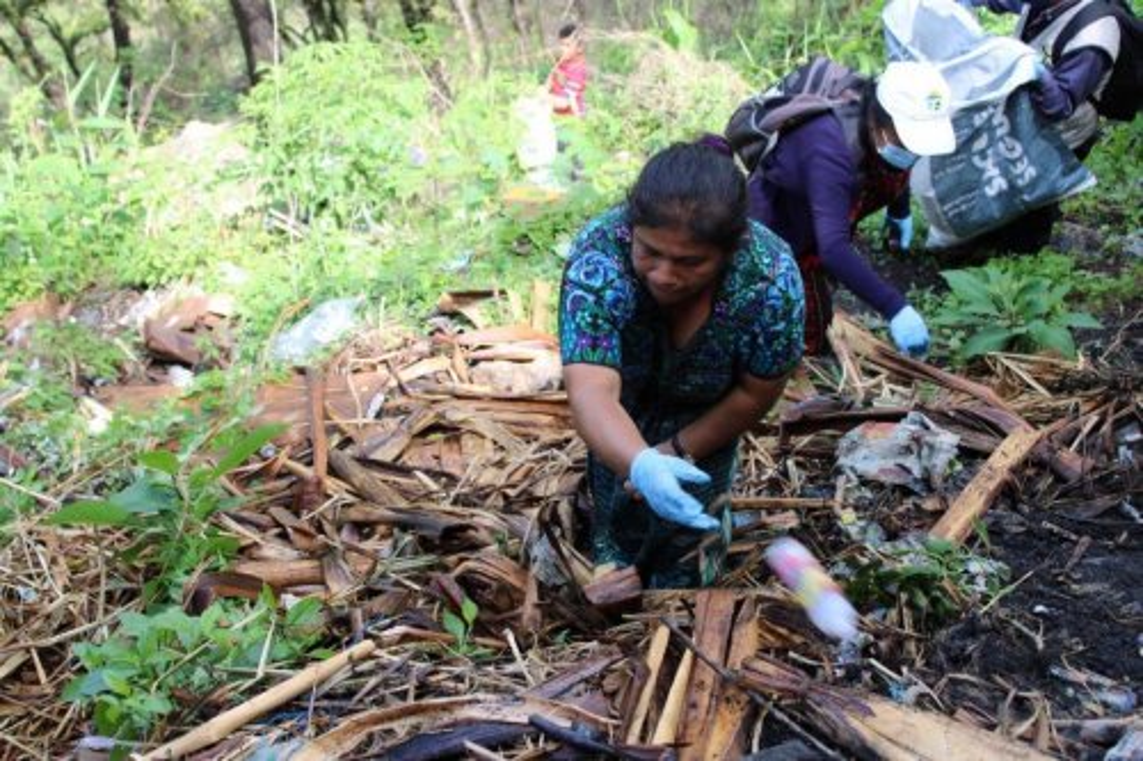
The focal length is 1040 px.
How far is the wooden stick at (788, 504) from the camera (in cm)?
322.7
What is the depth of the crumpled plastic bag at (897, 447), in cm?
335.5
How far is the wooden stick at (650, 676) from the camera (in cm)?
213.5
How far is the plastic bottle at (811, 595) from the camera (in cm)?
237.9
